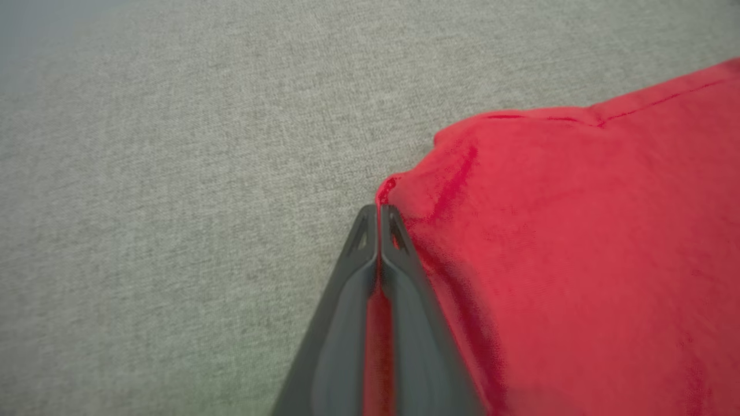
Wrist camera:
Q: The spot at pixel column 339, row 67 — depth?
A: Roughly 12.6 cm from the viewpoint.
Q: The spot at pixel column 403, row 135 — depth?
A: Roughly 11.1 cm from the viewpoint.
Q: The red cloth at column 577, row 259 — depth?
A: Roughly 8.9 cm from the viewpoint.
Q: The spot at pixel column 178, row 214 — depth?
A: Roughly 10.3 cm from the viewpoint.
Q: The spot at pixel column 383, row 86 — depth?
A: Roughly 12.1 cm from the viewpoint.
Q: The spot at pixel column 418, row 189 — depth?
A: Roughly 9.9 cm from the viewpoint.
